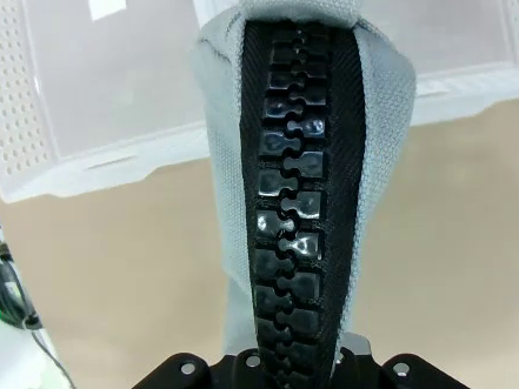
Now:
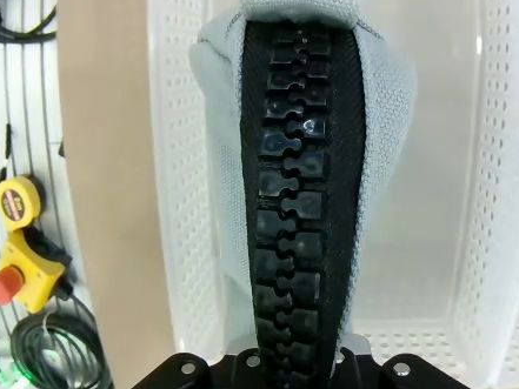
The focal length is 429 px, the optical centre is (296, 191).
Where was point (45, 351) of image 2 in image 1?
[6, 284]
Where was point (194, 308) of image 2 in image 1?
[7, 132]
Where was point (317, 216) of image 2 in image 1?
moved
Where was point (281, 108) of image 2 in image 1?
moved
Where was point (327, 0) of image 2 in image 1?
moved
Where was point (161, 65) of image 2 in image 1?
out of view
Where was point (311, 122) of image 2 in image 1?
moved
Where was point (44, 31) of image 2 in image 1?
out of view
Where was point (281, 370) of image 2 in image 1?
on the gripper
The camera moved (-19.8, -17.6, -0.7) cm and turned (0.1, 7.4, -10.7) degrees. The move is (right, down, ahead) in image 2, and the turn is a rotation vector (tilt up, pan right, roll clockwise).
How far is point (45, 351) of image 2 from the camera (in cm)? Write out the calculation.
In image 1: (6, 284)
Lens distortion: too large to triangulate
Estimated depth ≈ 51.4 cm
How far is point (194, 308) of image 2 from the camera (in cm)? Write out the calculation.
In image 1: (7, 132)
Lens distortion: too large to triangulate
Estimated depth ≈ 27.6 cm
